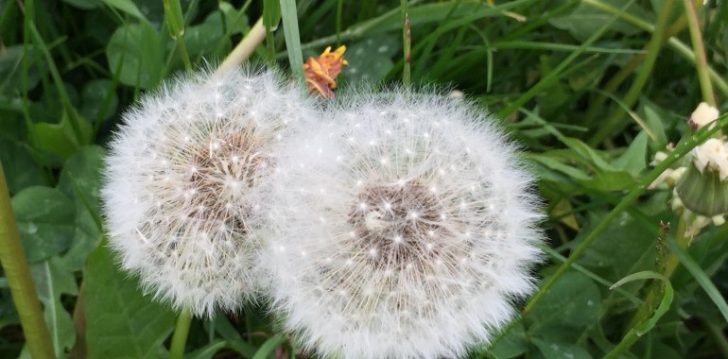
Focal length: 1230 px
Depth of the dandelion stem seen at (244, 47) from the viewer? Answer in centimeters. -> It's about 23.7 centimeters away.
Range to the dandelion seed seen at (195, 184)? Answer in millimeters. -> Close to 214 millimeters.
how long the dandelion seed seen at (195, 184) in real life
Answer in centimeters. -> Somewhere around 4.1 centimeters.
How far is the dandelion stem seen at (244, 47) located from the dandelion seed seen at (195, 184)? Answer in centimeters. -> That's roughly 3.6 centimeters.
